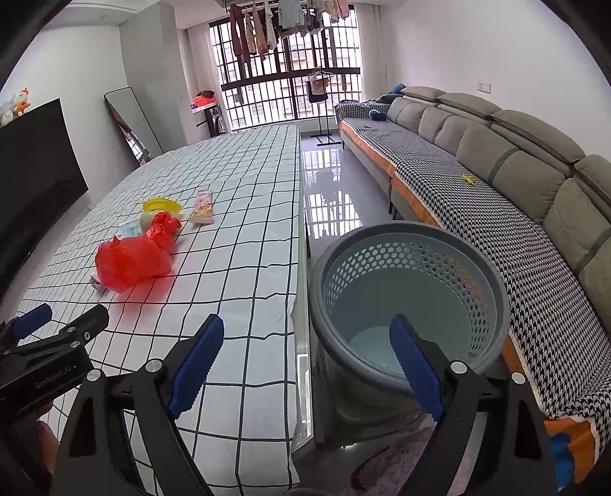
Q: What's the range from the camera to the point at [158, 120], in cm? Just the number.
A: 169.9
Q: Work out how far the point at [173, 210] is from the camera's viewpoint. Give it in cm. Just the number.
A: 36.0
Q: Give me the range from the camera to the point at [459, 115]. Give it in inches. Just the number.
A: 50.8
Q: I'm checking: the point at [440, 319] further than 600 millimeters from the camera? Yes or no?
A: no
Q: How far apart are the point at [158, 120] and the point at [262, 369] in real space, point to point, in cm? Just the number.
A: 258.8
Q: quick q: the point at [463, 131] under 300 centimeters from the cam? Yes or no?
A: yes
